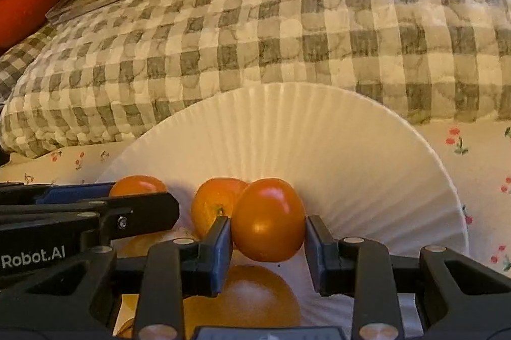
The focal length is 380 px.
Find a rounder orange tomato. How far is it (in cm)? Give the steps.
Pixel: (269, 217)
Edge pixels: (268, 178), (268, 262)
Size in pixels = 262 - 178 = 84 px
Actual size ≈ 3.2 cm
Depth = focal length × actual size / size in pixels = 380 × 3.2 / 84 = 14.5 cm
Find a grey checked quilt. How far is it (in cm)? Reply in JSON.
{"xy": [425, 19], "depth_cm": 20.5}
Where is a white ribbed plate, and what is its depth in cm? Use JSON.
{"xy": [358, 167], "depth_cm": 17.8}
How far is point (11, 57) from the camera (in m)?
0.427
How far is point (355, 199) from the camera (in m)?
0.173
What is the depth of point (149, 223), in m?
0.157
